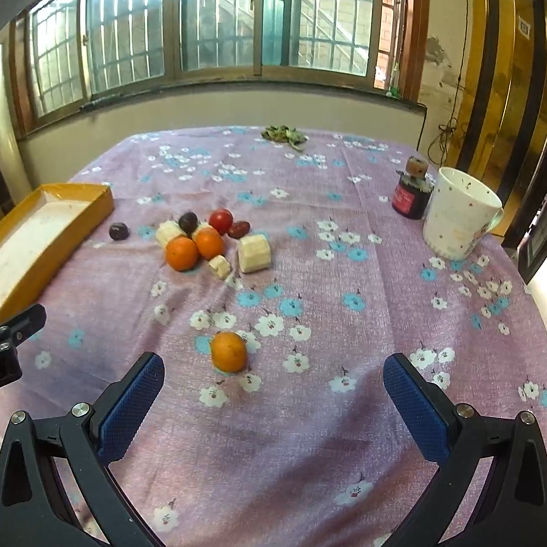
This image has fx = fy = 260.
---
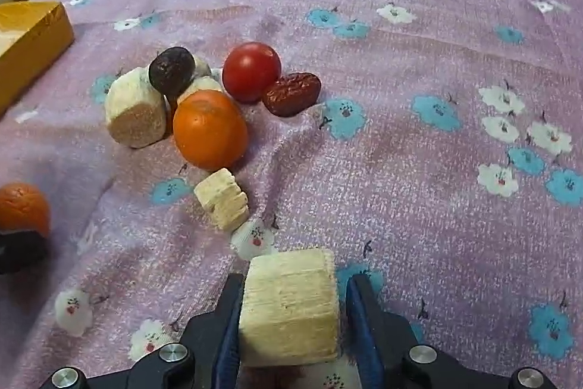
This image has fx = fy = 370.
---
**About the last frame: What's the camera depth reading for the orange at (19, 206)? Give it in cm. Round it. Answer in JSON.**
{"answer_cm": 13}

